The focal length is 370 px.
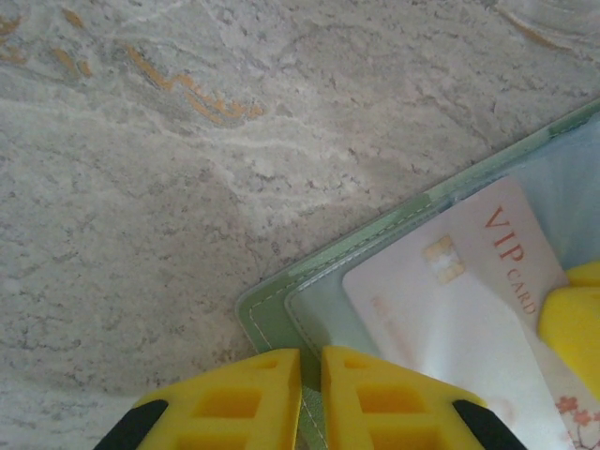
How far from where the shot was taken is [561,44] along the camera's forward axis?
108 millimetres

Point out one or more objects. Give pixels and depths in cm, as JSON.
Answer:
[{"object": "sage-green card holder", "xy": [271, 298], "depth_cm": 9.2}]

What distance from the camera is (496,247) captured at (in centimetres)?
10.1

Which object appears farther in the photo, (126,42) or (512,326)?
(512,326)

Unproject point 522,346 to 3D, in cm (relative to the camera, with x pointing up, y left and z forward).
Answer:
(-3.5, -6.2, 10.4)

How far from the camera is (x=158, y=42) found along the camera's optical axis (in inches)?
3.30

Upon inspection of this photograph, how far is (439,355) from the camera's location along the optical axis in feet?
0.33

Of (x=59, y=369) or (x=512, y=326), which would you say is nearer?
(x=59, y=369)

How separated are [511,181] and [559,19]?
0.170 ft

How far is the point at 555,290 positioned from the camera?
0.10 metres

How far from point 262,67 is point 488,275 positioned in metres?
0.08

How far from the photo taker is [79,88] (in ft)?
0.27

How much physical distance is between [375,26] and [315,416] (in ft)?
0.34

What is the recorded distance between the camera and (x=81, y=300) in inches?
3.26

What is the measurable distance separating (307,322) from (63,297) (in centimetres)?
5.7

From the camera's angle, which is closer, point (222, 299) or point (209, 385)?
point (209, 385)

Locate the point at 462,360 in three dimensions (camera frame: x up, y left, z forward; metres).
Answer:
(-0.037, -0.044, 0.101)

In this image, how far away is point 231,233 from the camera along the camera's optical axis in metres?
0.09
